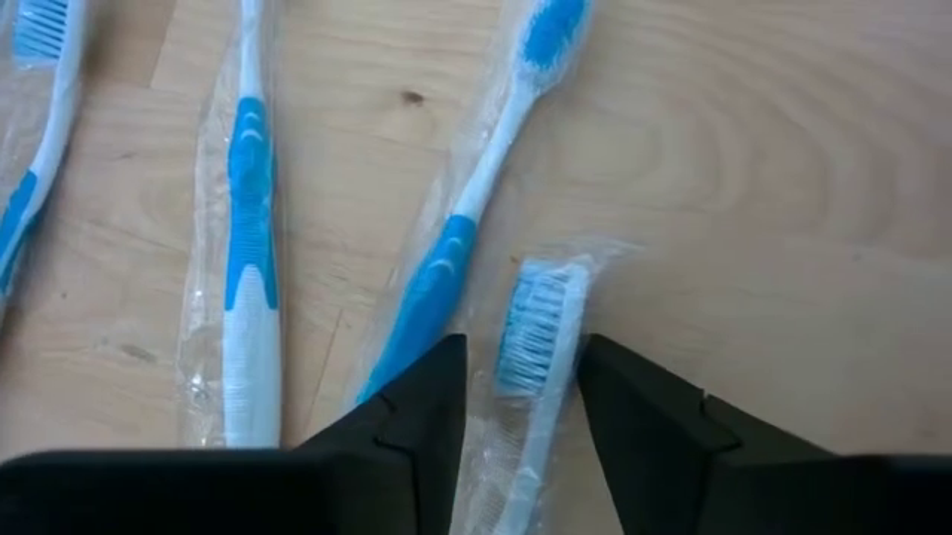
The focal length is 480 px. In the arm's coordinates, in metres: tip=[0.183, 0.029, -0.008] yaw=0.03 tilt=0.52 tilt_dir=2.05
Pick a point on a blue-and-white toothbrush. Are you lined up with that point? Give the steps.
Blue-and-white toothbrush: at (546, 305)
Going straight down, the gripper lands at: (525, 349)
Gap right in the image ≈ 0.005 m
Gap up in the image ≈ 0.010 m
Image right, in the arm's axes = (cos(yaw), sin(yaw)) = (cos(0.03), sin(0.03)) = (1.000, 0.030)
Image up, in the arm's axes = (-sin(yaw), cos(yaw)) = (-0.030, 1.000)
Move = gap right × image right + gap up × image up = 0.005 × (1.000, 0.030) + 0.010 × (-0.030, 1.000) = (0.005, 0.010) m
New position = tip + move = (0.183, 0.029) + (0.005, 0.010) = (0.188, 0.039) m
Length of the move = √(0.005² + 0.010²) = 0.011 m
Lined up (within 0.02 m)? 0.011 < 0.02, so yes
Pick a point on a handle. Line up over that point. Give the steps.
Handle: at (435, 289)
Going straight down, the gripper lands at: (525, 349)
Gap right in the image ≈ -0.023 m
Gap up in the image ≈ 0.015 m
Image right, in the arm's axes = (cos(yaw), sin(yaw)) = (cos(0.03), sin(0.03)) = (1.000, 0.030)
Image up, in the arm's axes = (-sin(yaw), cos(yaw)) = (-0.030, 1.000)
Move = gap right × image right + gap up × image up = -0.023 × (1.000, 0.030) + 0.015 × (-0.030, 1.000) = (-0.023, 0.014) m
New position = tip + move = (0.183, 0.029) + (-0.023, 0.014) = (0.160, 0.043) m
Length of the move = √((-0.023)² + 0.014²) = 0.027 m
Lined up before the move (within 0.02 m)? 0.027 ≥ 0.02, so no
